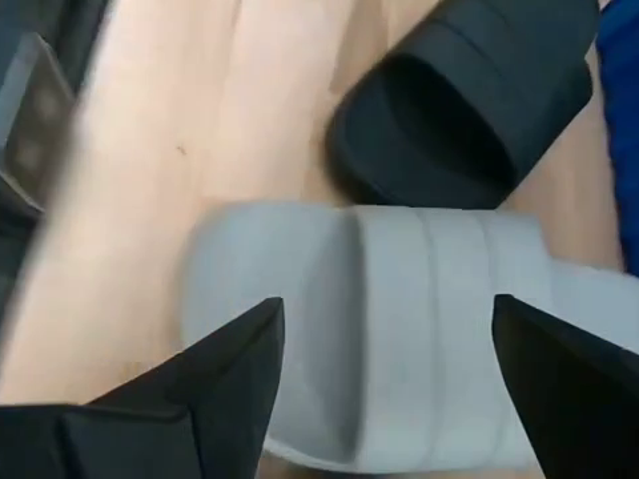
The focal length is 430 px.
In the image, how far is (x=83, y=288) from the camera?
15.9 cm

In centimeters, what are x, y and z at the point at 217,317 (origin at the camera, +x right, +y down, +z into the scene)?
(-3.9, 3.0, 16.9)

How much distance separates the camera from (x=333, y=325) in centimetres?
16.4

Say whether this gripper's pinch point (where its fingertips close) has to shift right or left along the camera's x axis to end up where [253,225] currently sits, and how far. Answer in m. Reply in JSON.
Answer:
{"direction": "left", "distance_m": 0.046}

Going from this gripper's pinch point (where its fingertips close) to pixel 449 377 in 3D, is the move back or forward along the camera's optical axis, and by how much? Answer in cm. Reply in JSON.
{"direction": "forward", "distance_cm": 3.9}

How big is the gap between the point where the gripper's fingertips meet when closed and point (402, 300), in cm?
4.3

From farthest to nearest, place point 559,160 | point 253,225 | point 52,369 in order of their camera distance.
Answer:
point 559,160
point 253,225
point 52,369

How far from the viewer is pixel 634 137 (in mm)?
271

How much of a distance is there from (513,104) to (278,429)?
0.171 m

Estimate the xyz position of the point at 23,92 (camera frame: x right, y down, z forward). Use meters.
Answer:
(-0.078, -0.039, 0.119)

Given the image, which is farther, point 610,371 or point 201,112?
point 201,112

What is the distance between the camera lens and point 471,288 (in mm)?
156

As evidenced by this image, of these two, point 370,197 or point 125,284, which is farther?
point 370,197

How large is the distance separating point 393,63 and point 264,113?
65 mm

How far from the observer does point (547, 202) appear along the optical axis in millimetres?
250

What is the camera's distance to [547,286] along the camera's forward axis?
0.539 ft

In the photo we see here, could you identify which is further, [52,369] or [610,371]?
[52,369]

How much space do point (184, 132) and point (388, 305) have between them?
0.360 ft

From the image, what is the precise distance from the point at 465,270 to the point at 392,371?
46 mm

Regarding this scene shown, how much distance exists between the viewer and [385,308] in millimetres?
148

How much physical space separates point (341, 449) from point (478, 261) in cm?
8.4

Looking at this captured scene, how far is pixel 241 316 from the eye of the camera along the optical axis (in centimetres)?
9.2

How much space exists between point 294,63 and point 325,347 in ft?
0.438

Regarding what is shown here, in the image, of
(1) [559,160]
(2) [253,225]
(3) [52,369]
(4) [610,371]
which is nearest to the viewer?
(4) [610,371]

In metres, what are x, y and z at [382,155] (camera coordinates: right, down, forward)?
(0.029, -0.038, 0.196)

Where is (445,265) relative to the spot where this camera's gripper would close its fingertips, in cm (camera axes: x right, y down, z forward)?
(2.7, -0.9, 4.8)

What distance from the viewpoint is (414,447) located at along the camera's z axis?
143mm
